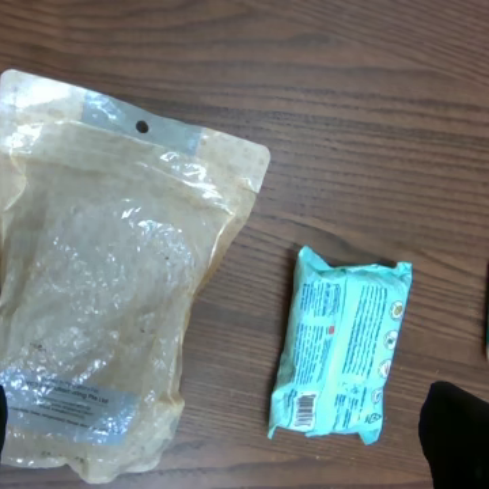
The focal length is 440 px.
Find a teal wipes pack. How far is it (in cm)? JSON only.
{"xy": [349, 298], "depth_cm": 27.5}
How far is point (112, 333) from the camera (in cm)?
25.1
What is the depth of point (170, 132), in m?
0.256
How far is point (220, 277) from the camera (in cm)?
29.2
